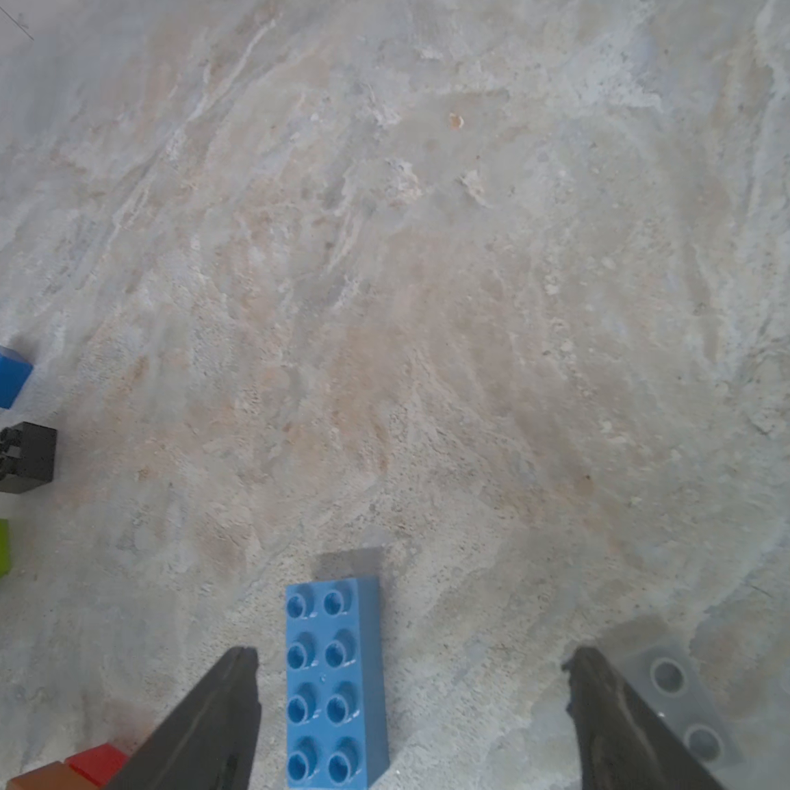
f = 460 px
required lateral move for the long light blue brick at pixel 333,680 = left
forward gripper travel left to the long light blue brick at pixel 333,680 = 2 inches
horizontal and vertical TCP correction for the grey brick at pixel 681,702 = right by 3 inches and down by 2 inches
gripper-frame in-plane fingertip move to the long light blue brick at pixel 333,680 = left by 1 inch and down by 3 inches
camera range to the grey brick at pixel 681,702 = 5 inches
